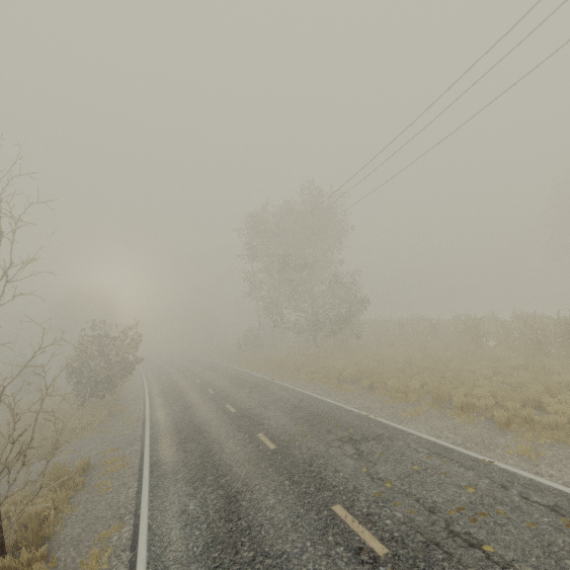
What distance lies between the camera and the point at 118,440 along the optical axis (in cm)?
1417

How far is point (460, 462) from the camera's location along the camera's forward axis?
7282 mm

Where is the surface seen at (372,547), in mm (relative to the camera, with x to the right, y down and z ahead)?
(1409, 4234, 5207)

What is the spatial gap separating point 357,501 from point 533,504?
3025 mm

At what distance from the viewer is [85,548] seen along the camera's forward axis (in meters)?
6.98

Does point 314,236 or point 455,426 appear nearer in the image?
point 455,426

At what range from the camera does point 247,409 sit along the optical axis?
46.4 feet

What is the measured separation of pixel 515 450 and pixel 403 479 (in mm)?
2880

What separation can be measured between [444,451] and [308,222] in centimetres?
2163

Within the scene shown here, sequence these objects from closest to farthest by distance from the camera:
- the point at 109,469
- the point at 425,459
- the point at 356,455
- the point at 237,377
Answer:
the point at 425,459, the point at 356,455, the point at 109,469, the point at 237,377

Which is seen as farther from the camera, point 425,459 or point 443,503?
point 425,459

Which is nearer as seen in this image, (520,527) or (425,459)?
(520,527)

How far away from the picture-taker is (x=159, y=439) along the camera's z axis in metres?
12.7

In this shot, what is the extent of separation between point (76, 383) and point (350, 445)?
2183 centimetres

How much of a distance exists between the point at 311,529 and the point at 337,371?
1253cm

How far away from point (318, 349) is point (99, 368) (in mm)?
17073

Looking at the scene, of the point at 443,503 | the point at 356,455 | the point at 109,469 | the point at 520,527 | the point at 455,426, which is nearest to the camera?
the point at 520,527

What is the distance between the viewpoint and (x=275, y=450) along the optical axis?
9.42 meters

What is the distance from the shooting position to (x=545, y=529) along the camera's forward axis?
503 cm

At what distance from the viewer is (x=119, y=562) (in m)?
6.30
